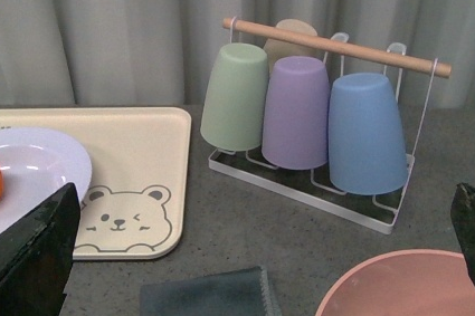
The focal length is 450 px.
The axial distance from the jaws to the pink bowl seen at <398, 302> is 5.5 in.
Along its own axes, the gripper should go toward the pink bowl seen at <398, 302> by 5.1 in to the right and 9.4 in down.
